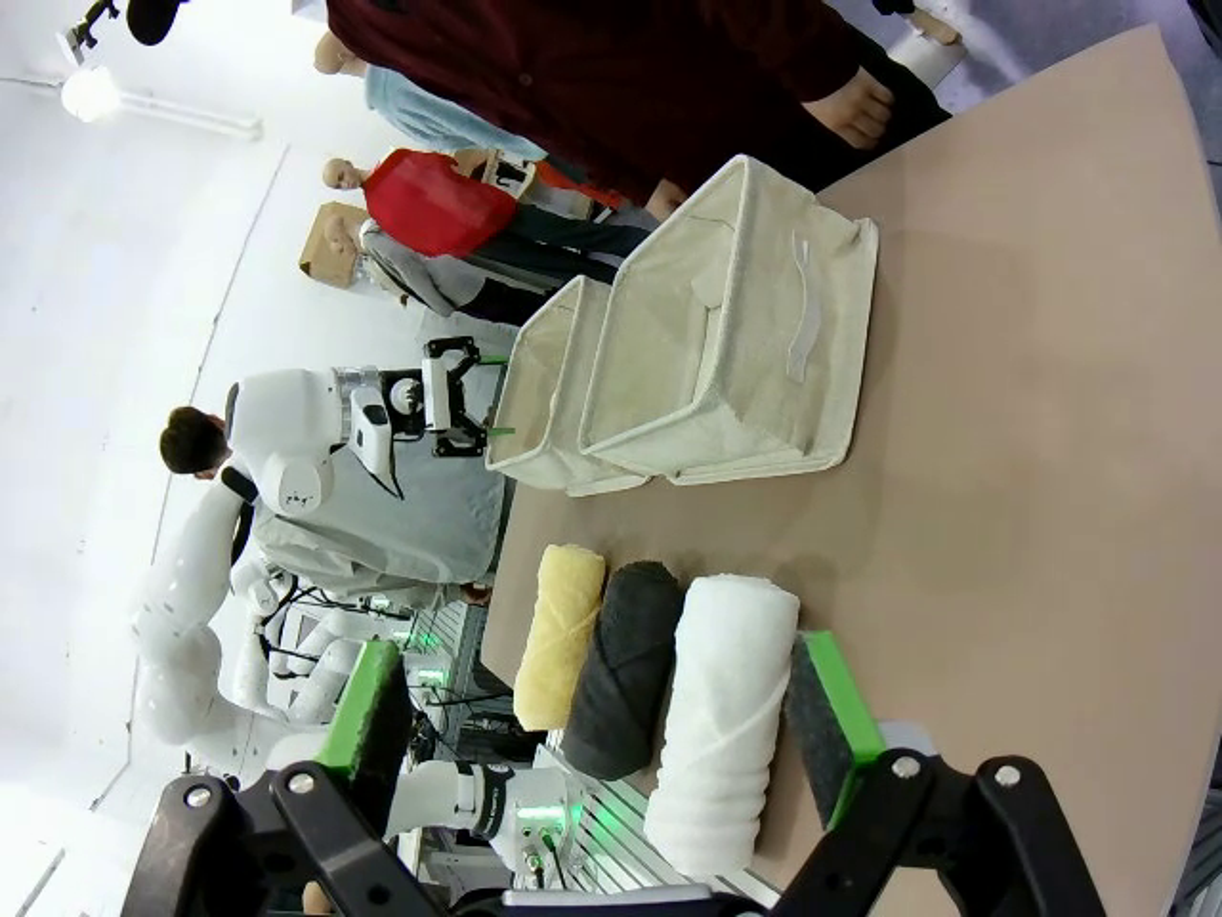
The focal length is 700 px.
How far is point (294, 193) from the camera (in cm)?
445.1
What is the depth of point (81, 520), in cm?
393.3
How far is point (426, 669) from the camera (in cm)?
212.2
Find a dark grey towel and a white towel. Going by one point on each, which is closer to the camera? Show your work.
Dark grey towel: pixel (621, 686), depth ~ 61.6 cm
White towel: pixel (736, 631), depth ~ 46.7 cm
Depths: 46.7 < 61.6
Closer to the camera: white towel
